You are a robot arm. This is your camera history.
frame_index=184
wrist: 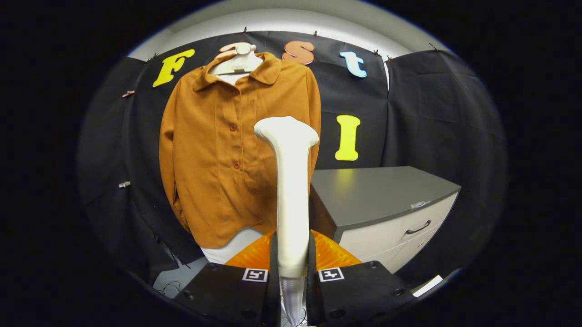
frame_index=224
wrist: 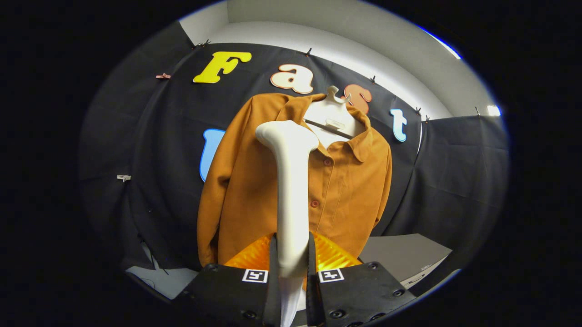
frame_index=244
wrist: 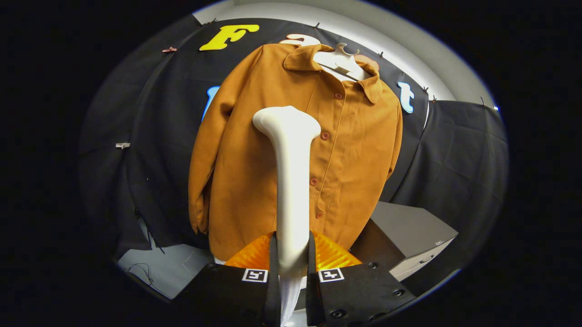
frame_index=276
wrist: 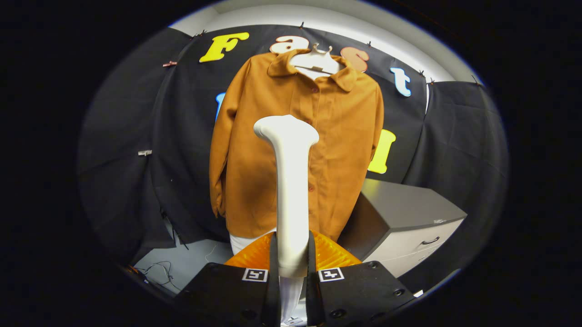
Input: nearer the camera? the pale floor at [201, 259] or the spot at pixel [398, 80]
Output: spot at pixel [398, 80]
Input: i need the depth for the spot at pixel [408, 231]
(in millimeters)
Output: 217
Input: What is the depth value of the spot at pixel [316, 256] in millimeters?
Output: 90
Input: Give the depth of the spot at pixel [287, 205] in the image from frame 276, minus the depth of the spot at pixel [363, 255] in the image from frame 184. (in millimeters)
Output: -118
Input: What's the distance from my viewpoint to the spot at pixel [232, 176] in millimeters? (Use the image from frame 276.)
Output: 347
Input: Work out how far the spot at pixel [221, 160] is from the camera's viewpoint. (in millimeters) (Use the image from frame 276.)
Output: 341
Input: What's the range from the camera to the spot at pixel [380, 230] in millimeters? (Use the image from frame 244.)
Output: 258
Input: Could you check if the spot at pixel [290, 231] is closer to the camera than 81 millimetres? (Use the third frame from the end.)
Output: no
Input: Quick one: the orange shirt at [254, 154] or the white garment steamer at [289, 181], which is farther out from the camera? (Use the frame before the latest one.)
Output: orange shirt
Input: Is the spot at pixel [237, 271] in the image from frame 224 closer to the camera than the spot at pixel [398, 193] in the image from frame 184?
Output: yes
